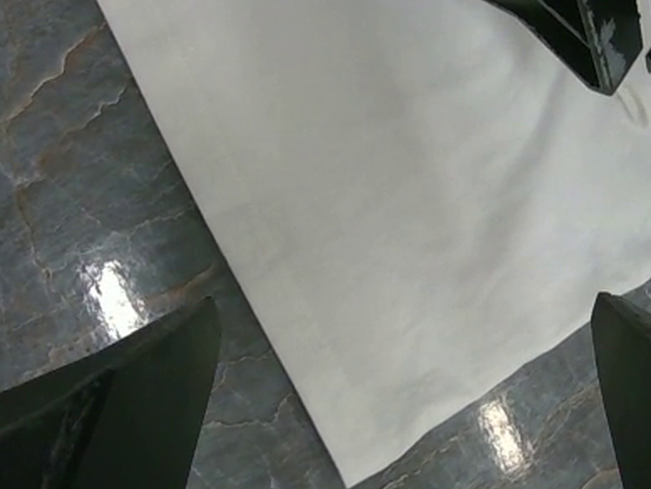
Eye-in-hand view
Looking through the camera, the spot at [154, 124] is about 26.9 centimetres away.
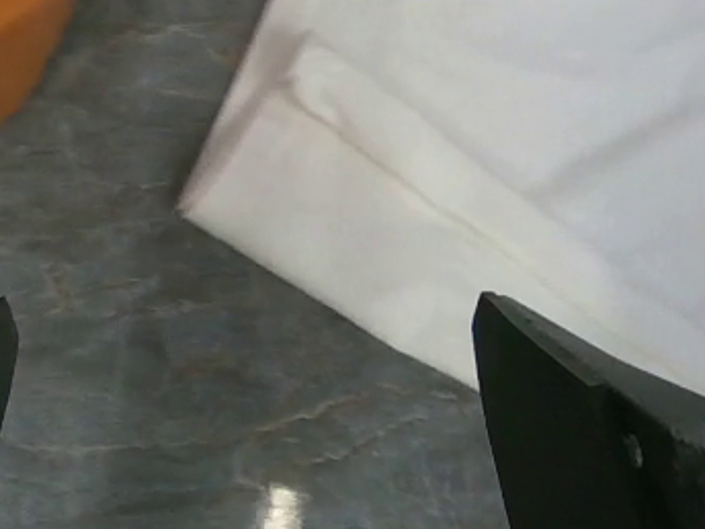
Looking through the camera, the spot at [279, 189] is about 37.8 centimetres away.
